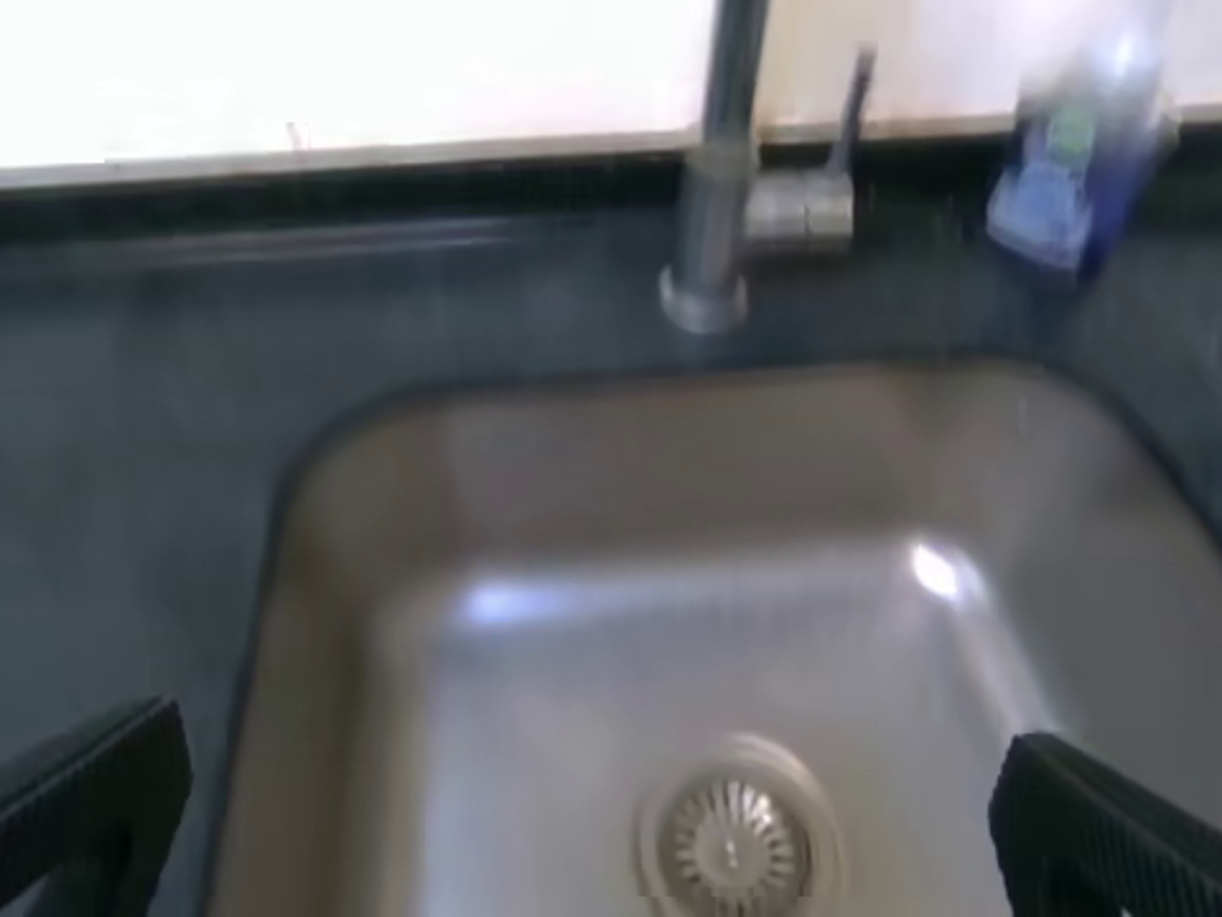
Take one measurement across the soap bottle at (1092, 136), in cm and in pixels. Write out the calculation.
Actual size ≈ 8.1 cm
Endpoints: (1022, 95), (1151, 171)
Size in pixels = √((1151 − 1022)² + (171 − 95)²) = 150 px
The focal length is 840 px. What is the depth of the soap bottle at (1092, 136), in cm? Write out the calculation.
Distance = focal length × actual size ÷ size in pixels = 840 × 8.1 ÷ 150 = 45.4 cm
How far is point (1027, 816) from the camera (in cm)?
9.1
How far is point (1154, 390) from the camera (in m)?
0.436
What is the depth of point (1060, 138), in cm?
45.3
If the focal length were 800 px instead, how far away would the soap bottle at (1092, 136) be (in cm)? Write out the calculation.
Distance = focal length × actual size ÷ size in pixels = 800 × 8.1 ÷ 150 = 43.2 cm
